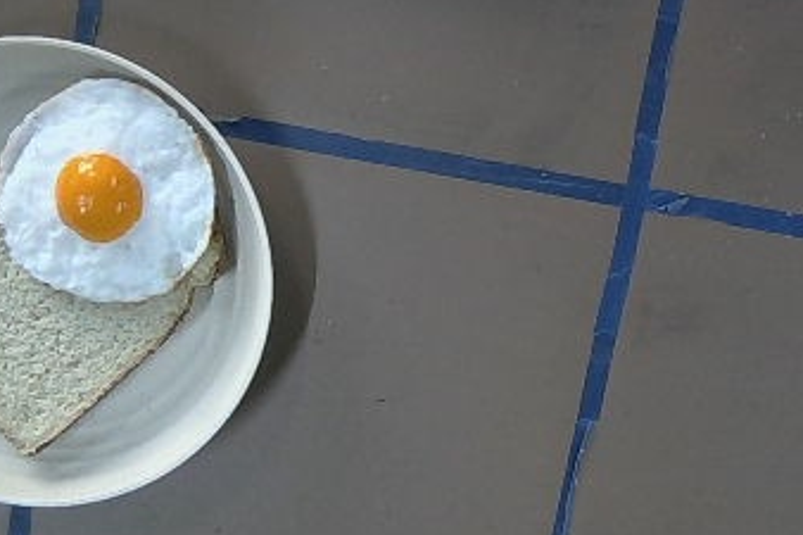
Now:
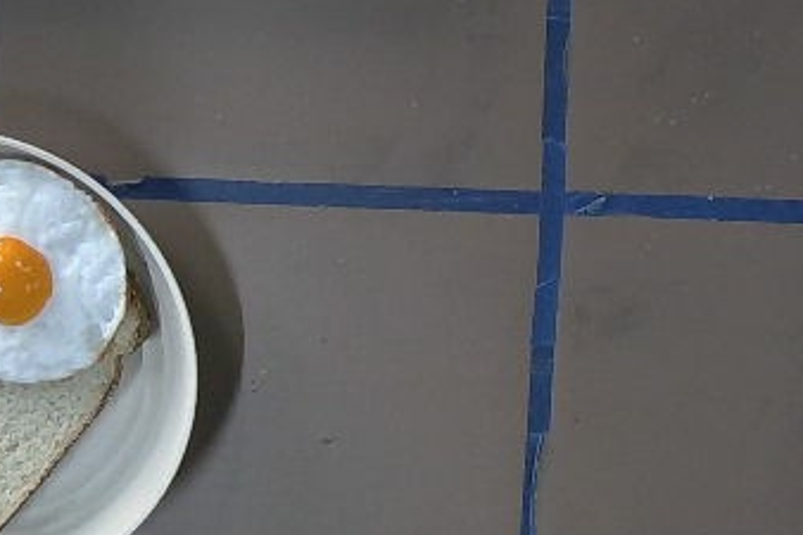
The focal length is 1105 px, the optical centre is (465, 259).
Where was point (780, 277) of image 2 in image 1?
out of view
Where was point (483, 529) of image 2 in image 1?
[520, 506]
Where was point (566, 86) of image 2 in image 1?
[666, 86]
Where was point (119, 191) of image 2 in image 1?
[218, 126]
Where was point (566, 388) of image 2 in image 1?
[622, 380]
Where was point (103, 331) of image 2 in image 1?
[183, 261]
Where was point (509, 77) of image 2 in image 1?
[612, 69]
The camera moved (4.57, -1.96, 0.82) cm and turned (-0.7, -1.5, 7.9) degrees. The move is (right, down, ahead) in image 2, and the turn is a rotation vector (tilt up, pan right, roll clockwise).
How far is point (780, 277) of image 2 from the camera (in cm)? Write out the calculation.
In image 1: out of view, so can't triangulate
Depth ≈ 48.1 cm
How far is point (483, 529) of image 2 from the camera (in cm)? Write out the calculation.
In image 1: (520, 506)
Lens distortion: small
Corrected for the turn = (520, 506) rotated by (0.7, 1.5, -7.9) degrees = (581, 481)
Shift in x = 581 - 483 = 98 px
Pixels from centre = 581 - 465 = 116 px
Depth = (focal length * move right - pixels from centre * move ahead) / shift = (1105 * 4.57 - 116 * 0.82) / 98 = (5049.85 - 95.12) / 98 = 4954.73 / 98 = 50.6 cm
